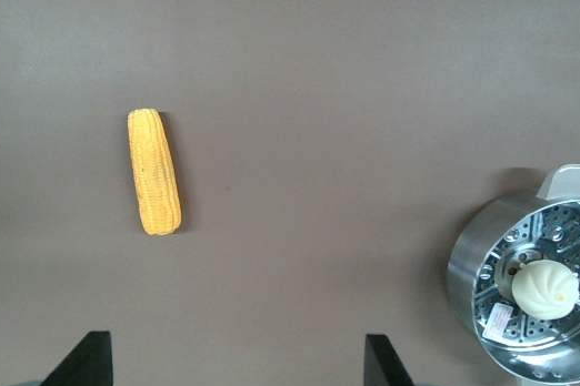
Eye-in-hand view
<question>Say whether the corn located at (152, 169) is less than 90 cm from the pincer tips. Write 1 for yes and 0 for no.</question>
<answer>1</answer>
